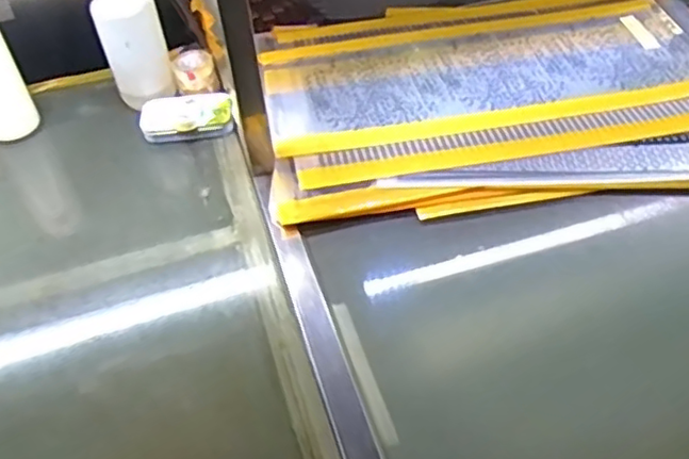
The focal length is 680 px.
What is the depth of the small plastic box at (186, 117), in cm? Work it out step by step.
Endpoints: (139, 122), (233, 114)
Real size ≈ 11.8 cm
Size in the image = √((233 - 139)² + (122 - 114)²) = 94 px
Distance = focal length × real size / size in the image = 680 × 11.8 / 94 = 85.4 cm
